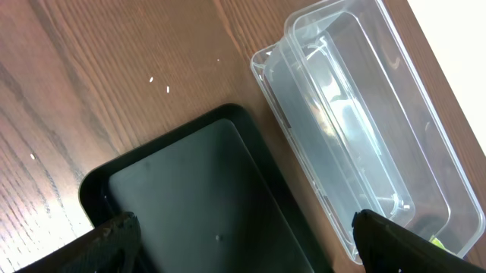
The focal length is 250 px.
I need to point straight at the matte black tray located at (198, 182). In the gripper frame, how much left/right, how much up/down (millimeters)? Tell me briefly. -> The gripper should go 54 millimeters left and 105 millimeters down.
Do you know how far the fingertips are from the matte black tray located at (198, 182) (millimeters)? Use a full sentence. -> The matte black tray located at (198, 182) lies roughly 205 millimeters from the fingertips.
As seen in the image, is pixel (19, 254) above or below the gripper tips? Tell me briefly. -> In the image, pixel (19, 254) is below the gripper tips.
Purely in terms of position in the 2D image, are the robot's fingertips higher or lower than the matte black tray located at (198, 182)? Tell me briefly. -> The robot's fingertips are lower in the 2D image.
